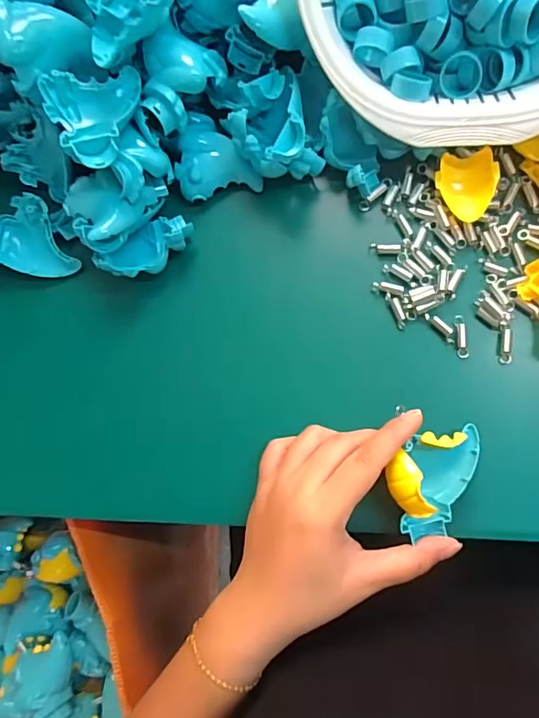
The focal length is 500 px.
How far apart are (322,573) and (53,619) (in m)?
0.340

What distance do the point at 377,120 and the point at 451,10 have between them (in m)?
0.074

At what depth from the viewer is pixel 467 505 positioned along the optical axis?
32.8cm

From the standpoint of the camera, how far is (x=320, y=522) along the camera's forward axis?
0.896 feet

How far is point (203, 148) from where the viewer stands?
36.5cm

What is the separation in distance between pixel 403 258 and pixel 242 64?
0.175 metres

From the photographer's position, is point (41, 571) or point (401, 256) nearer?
point (401, 256)

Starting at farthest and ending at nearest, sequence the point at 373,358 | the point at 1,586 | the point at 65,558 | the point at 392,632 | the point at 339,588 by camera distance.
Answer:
the point at 1,586 > the point at 65,558 > the point at 373,358 > the point at 392,632 > the point at 339,588

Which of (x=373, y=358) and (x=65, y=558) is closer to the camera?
(x=373, y=358)

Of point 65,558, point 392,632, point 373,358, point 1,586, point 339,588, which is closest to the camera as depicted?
point 339,588

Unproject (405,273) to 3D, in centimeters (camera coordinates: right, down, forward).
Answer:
(9.5, -5.9, 34.0)

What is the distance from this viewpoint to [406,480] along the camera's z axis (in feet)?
0.933

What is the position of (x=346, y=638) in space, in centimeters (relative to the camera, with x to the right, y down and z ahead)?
(5.2, 18.5, 31.8)

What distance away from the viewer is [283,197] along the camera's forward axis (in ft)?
1.230

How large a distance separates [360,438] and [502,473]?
11.2 cm

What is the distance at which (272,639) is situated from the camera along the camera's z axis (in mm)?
280

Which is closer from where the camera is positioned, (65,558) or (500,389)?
(500,389)

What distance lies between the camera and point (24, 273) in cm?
38.1

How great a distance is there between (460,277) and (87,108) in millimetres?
263

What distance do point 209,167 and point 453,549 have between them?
0.985 ft

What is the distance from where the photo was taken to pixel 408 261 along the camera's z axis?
33.9 cm

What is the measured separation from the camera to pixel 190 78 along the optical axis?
0.327 meters

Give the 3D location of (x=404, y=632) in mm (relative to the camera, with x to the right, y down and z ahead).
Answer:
(91, 182, 317)
